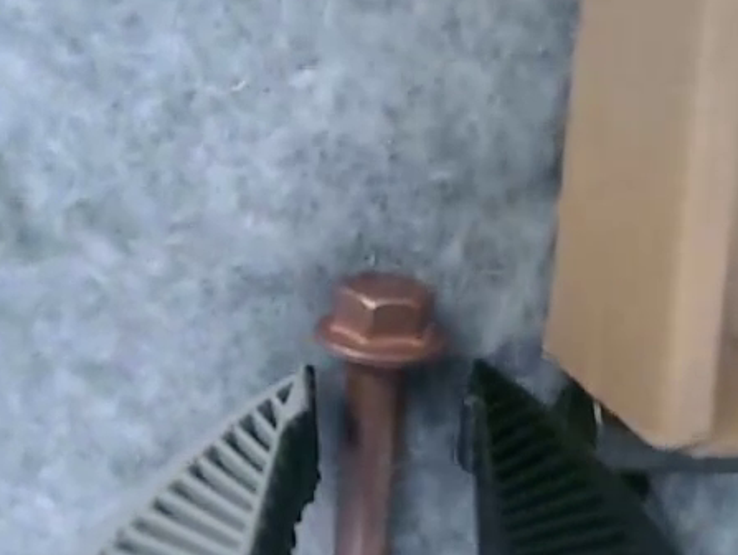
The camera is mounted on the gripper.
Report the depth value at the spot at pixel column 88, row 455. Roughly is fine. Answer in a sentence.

The distance between the lens and the spot at pixel column 88, row 455 is 13 centimetres.

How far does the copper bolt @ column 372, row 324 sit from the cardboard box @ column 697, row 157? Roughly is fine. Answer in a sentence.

In the real scene, the cardboard box @ column 697, row 157 and the copper bolt @ column 372, row 324 are separated by 5 centimetres, point to point.

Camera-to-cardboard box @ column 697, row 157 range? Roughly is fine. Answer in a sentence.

Looking through the camera, the cardboard box @ column 697, row 157 is about 9 centimetres away.

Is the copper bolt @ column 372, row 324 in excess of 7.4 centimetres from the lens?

Yes

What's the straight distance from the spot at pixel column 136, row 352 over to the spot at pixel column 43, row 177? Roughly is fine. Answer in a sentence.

A string stretched from the spot at pixel column 136, row 352 to the spot at pixel column 43, row 177 would measure 3 centimetres.

